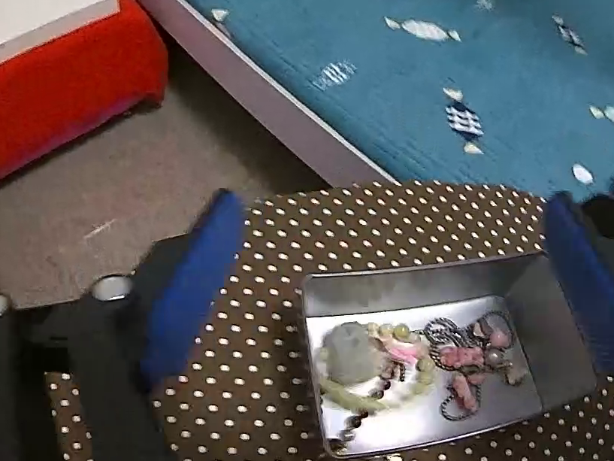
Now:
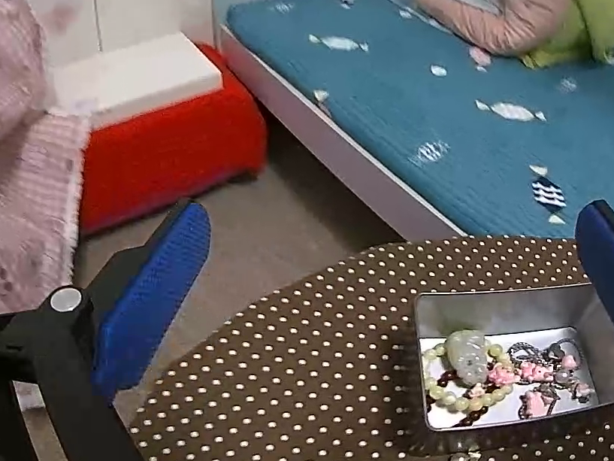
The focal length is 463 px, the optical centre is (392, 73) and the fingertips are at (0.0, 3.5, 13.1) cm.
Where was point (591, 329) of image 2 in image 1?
[524, 298]
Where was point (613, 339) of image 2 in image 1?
[555, 317]
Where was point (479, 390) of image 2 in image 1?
[392, 383]
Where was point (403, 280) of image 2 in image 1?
[295, 241]
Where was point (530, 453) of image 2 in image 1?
[460, 452]
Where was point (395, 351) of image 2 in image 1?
[289, 334]
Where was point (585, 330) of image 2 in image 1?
[517, 299]
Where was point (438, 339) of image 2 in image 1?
[334, 322]
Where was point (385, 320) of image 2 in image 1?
[277, 294]
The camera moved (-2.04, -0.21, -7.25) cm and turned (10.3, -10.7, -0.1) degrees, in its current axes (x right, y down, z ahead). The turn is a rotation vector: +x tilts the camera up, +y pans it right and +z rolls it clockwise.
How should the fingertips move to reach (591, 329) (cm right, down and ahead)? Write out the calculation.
Same point in image 1: (524, 298)
Lens distortion: too large to triangulate
Estimated depth: about 27.8 cm
Right of the camera: about 14.6 cm
Down from the camera: about 18.7 cm
From the fingertips = (right, down, depth) - fingertips = (14.6, 18.7, 27.8) - (0.0, 3.5, 13.1) = (14.6, 15.2, 14.7) cm
Would closing now pinch that exact spot? no
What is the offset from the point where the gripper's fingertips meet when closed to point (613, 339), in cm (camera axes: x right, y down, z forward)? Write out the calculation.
Same point in image 1: (555, 317)
Lens distortion: too large to triangulate
Estimated depth: about 24.6 cm
Right of the camera: about 14.8 cm
Down from the camera: about 17.8 cm
From the fingertips = (right, down, depth) - fingertips = (14.8, 17.8, 24.6) - (0.0, 3.5, 13.1) = (14.8, 14.3, 11.5) cm
Would closing now pinch that exact spot? no
